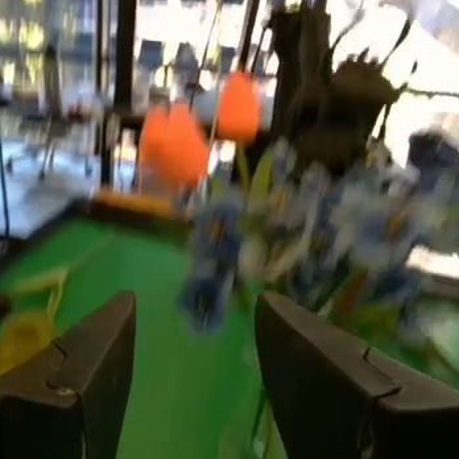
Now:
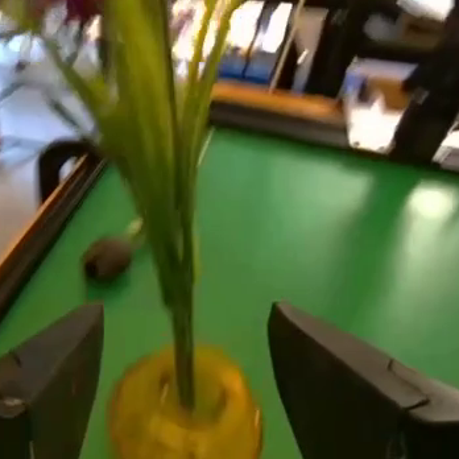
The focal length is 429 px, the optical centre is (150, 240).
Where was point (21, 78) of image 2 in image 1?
[41, 186]
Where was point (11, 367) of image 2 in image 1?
on the gripper
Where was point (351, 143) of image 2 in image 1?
hidden
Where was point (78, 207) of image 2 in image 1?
out of view
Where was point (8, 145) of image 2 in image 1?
hidden
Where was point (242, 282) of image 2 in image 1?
hidden
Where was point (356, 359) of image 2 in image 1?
on the gripper
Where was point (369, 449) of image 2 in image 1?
on the gripper
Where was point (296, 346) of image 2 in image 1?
on the gripper
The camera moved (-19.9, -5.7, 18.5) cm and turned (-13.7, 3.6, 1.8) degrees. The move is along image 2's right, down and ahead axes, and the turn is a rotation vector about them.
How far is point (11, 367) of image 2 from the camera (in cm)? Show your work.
In image 1: it moves with the camera, so can't triangulate
Depth by eye ≈ 6.5 cm
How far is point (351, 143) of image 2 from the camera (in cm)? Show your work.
In image 1: hidden, so can't triangulate
Depth by eye ≈ 55.9 cm
